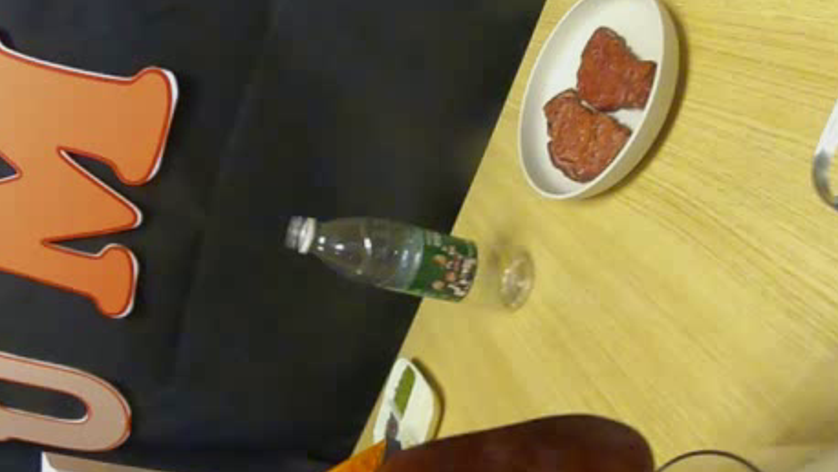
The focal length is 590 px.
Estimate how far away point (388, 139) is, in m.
0.70
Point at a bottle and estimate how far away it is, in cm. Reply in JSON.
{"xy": [396, 257], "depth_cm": 47.5}
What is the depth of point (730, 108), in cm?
35.1
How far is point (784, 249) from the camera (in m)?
0.28
